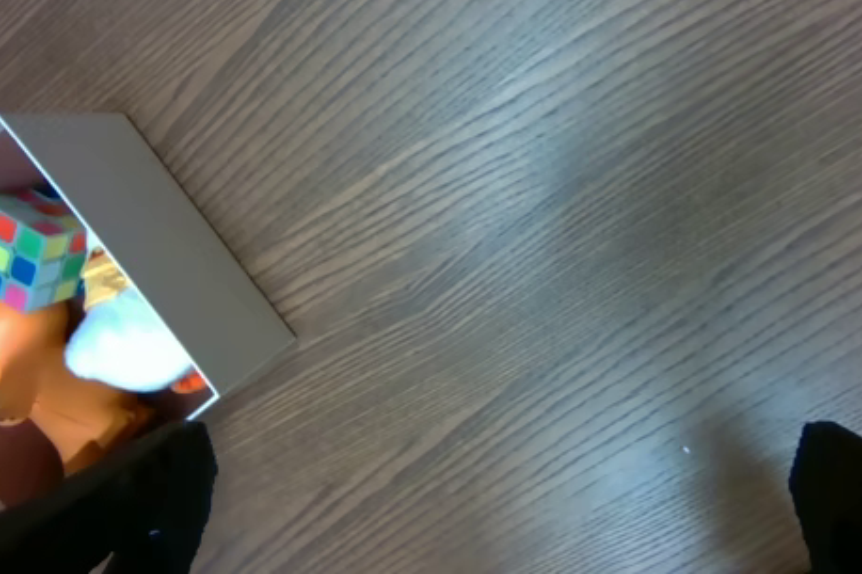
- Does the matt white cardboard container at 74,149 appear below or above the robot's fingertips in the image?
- Above.
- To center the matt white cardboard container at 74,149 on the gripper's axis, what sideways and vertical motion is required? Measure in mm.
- 242 millimetres left / 30 millimetres down.
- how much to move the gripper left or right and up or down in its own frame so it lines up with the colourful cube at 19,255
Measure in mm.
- 293 millimetres left / 96 millimetres down.
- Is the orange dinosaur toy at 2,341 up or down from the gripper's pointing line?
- Down.
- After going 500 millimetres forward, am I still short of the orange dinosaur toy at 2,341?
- No.
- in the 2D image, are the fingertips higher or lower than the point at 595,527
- Higher.
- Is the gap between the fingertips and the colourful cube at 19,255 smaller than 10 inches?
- No.
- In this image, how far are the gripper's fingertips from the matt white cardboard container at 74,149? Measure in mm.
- 357 millimetres.
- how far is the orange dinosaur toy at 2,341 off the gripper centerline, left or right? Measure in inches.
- 12.4 inches left.
